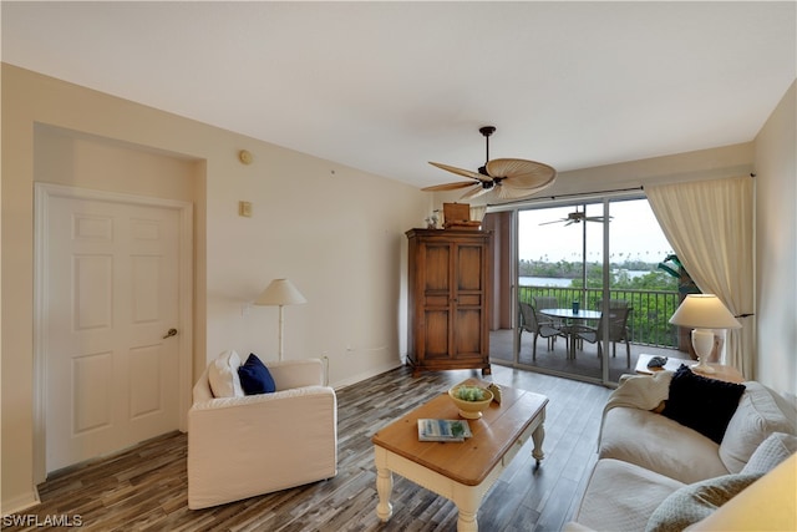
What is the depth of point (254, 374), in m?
2.248
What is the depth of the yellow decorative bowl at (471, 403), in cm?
206.1
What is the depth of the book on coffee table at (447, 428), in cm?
188.3
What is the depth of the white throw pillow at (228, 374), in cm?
211.3
